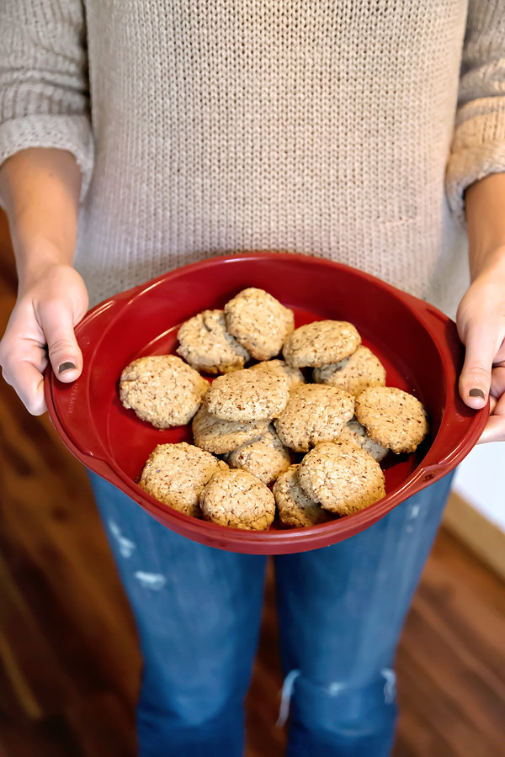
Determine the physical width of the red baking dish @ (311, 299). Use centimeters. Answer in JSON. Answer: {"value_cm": 29.8}
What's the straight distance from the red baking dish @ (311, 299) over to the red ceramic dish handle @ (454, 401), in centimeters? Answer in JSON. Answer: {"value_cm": 16.2}
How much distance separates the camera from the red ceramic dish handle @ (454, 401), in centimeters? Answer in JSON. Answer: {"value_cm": 68.5}
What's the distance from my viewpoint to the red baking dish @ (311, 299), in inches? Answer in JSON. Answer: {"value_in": 31.4}
